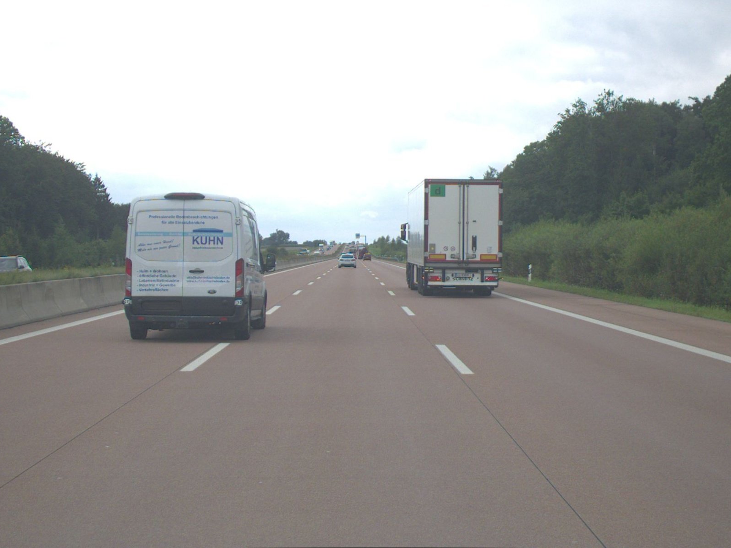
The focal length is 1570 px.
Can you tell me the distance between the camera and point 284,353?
2293 centimetres

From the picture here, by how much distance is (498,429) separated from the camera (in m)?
13.4

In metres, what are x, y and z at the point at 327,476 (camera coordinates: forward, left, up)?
(10.57, 0.26, -1.36)

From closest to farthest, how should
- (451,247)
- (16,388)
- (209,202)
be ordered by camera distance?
(16,388)
(209,202)
(451,247)

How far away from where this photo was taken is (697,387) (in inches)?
693

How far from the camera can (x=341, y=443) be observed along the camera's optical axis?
1227 centimetres

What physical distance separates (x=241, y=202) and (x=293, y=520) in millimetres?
15191

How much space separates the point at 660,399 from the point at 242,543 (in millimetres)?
8865

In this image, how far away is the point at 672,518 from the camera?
29.5 ft

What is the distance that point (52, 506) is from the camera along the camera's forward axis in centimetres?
928

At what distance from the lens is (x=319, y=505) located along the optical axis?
9.37 metres

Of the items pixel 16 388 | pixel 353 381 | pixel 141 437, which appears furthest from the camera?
pixel 353 381

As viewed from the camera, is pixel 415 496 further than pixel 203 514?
Yes

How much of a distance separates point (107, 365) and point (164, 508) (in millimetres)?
11094

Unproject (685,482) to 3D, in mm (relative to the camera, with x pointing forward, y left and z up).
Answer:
(10362, -2117, -1372)

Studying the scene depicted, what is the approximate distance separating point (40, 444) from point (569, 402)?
5.87 metres

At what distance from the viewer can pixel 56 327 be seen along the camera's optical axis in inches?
1155

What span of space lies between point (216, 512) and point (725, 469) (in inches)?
155

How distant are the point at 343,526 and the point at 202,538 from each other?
85cm

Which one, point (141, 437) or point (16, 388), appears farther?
point (16, 388)

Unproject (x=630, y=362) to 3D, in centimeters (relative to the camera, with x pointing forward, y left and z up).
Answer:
(2126, -360, -120)

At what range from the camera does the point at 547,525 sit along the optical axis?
28.8 ft
